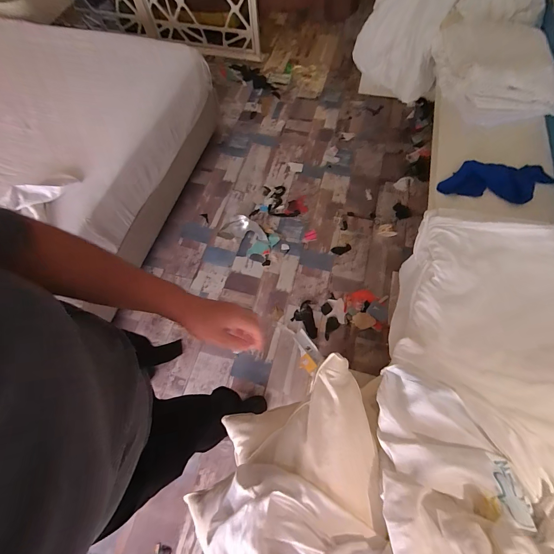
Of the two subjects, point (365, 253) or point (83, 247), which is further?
point (365, 253)

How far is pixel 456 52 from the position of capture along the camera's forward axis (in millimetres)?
894

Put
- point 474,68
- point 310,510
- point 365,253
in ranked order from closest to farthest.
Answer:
1. point 310,510
2. point 474,68
3. point 365,253

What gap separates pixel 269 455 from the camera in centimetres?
50.2

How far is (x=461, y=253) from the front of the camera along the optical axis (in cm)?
59.5

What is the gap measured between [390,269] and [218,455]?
1081mm

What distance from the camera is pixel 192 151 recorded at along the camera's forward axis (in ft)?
5.628

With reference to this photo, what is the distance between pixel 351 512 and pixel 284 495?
0.099m

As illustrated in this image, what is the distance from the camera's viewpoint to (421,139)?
1672 millimetres

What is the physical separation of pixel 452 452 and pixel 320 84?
7.326 ft

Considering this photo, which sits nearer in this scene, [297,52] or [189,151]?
[189,151]

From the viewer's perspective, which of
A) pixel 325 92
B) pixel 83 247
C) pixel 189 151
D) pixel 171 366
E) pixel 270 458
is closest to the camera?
pixel 83 247

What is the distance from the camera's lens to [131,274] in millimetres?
407

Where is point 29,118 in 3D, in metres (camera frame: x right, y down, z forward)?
(-1.040, -0.670, 1.165)

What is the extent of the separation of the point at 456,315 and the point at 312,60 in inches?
95.98

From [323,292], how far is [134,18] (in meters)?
2.369

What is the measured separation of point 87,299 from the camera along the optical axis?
0.395 m

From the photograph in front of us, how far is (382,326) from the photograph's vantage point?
127.9 cm

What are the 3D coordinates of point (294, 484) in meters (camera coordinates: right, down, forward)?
(0.026, 0.309, 0.447)

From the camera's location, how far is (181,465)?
0.582 meters

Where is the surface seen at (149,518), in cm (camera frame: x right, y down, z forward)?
(-44.4, 83.2, 104.1)

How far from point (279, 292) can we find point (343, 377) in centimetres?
87.4

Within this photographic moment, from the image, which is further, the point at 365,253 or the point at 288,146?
the point at 288,146
